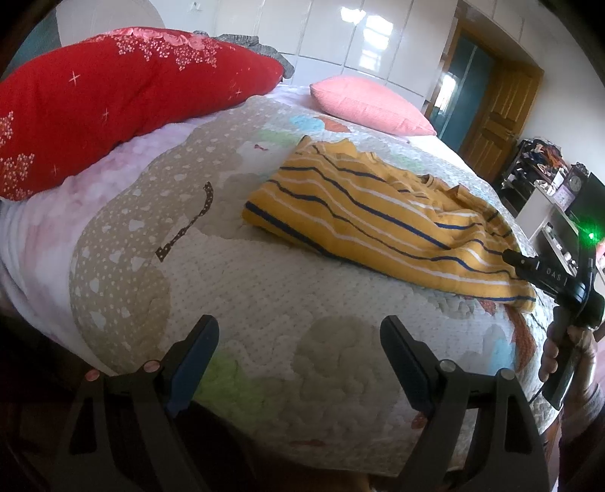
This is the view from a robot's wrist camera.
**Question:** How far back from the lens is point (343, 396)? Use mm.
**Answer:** 136 millimeters

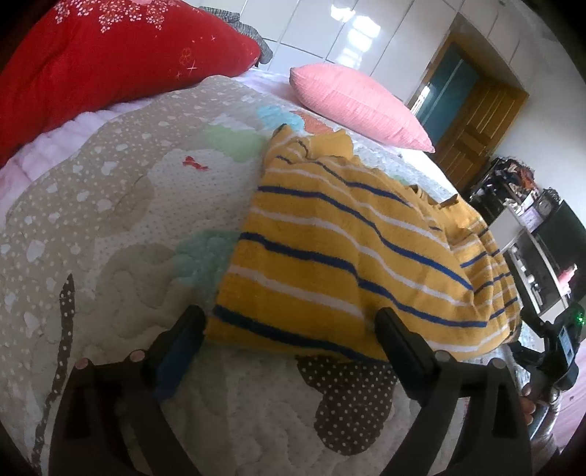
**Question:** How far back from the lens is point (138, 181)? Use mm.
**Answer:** 136 millimeters

